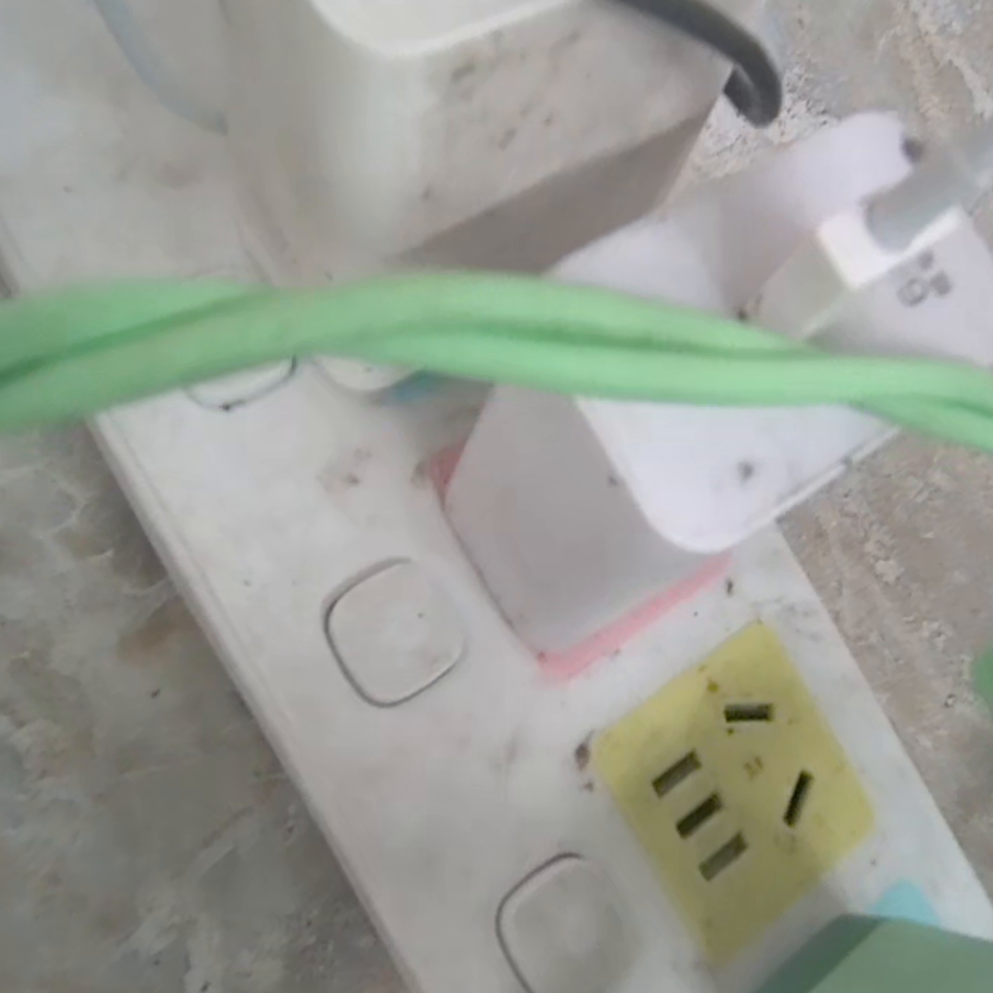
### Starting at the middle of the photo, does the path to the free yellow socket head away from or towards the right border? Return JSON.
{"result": "towards"}

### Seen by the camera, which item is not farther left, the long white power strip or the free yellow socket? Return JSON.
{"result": "the free yellow socket"}

